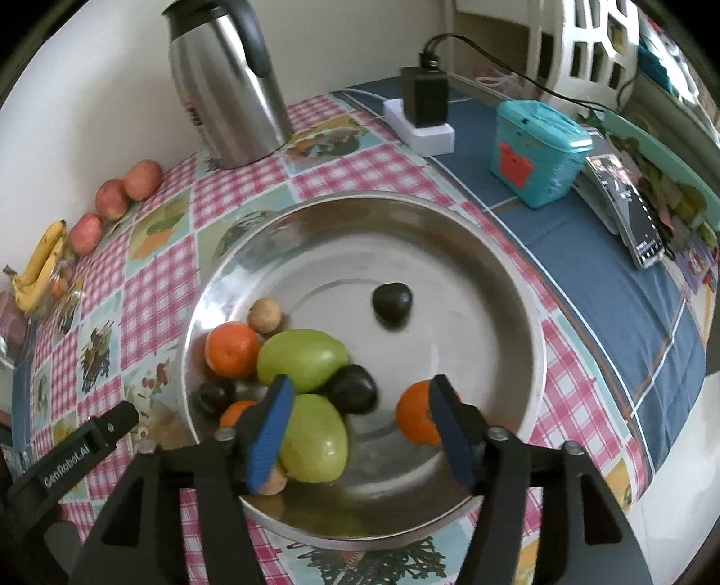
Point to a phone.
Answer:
(630, 212)

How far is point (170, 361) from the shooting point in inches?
7.71

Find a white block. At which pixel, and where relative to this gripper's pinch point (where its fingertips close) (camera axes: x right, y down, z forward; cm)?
[433,139], offset (7.7, -21.6, 11.5)

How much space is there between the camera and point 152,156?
0.33m

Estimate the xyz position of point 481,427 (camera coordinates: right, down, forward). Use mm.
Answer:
(39, 37, 76)

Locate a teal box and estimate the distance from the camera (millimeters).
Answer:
(540,153), 162 millimeters

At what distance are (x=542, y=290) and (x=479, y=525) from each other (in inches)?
7.32

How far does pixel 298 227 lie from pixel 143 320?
0.623 feet

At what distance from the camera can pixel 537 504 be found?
0.12 meters

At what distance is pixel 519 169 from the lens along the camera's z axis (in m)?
0.20

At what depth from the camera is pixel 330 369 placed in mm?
153

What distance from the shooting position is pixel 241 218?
25.5 centimetres

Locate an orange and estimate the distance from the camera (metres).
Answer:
[414, 419], 0.131 metres

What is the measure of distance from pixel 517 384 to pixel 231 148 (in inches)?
15.12

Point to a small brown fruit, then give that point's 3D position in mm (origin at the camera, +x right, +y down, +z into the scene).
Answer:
(266, 315), at (-63, 4, 181)

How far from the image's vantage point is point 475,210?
21.8 centimetres

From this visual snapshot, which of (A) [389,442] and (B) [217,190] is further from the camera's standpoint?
(B) [217,190]

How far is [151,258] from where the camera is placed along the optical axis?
258mm

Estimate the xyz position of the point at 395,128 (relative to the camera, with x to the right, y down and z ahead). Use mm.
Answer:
(45, -222, 282)

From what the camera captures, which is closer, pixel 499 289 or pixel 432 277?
pixel 499 289

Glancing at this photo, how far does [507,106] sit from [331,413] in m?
0.27

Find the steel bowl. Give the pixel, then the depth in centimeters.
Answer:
[509,270], 15.2 centimeters

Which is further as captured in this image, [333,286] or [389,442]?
[333,286]
